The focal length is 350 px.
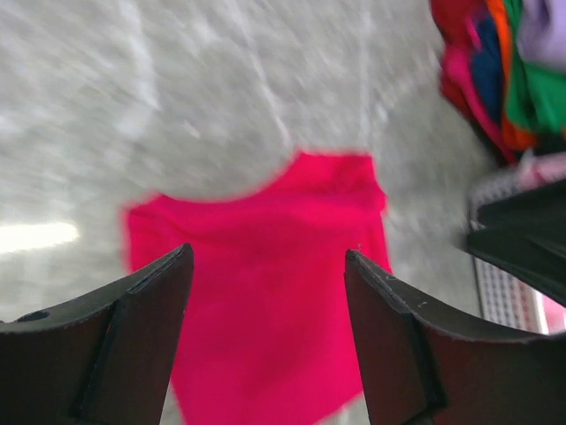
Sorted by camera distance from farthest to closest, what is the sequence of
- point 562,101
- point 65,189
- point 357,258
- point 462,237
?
point 562,101
point 65,189
point 462,237
point 357,258

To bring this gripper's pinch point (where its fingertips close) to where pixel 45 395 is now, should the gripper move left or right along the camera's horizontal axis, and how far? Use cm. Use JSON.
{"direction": "left", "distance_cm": 3.7}

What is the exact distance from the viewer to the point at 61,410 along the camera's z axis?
67 millimetres

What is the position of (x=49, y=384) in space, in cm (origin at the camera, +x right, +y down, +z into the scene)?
(-4.1, 3.0, 6.1)

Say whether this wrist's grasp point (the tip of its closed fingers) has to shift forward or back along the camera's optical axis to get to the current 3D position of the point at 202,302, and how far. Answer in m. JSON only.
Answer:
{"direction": "forward", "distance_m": 0.129}

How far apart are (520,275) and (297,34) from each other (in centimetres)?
30.9

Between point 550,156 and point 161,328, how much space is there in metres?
0.442

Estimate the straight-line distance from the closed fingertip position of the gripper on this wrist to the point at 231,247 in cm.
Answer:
15.0

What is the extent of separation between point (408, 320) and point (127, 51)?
30.5 cm

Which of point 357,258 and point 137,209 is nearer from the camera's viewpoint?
point 357,258

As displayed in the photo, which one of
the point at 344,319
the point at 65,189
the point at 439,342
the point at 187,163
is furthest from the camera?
the point at 344,319

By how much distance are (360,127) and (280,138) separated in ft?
0.345

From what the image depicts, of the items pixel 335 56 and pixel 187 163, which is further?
pixel 335 56

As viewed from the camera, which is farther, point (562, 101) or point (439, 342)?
point (562, 101)

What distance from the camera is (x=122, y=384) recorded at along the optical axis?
0.284 ft

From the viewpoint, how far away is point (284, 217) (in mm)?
311

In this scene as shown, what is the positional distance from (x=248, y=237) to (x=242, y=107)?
124 millimetres

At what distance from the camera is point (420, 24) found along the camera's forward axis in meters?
0.463

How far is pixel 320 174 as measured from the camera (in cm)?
35.3

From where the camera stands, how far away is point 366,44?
0.412m

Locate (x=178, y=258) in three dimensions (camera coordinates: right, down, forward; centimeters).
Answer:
(-3.9, 1.6, 13.1)

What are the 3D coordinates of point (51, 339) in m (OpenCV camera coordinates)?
(-0.041, 0.022, 0.060)

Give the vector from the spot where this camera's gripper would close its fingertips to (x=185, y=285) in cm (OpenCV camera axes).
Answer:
(-3.3, 1.1, -1.1)

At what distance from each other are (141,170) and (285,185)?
129 mm

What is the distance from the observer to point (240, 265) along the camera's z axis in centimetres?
29.7

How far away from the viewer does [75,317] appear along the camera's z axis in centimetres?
7.5

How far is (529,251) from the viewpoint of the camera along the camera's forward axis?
0.606 feet
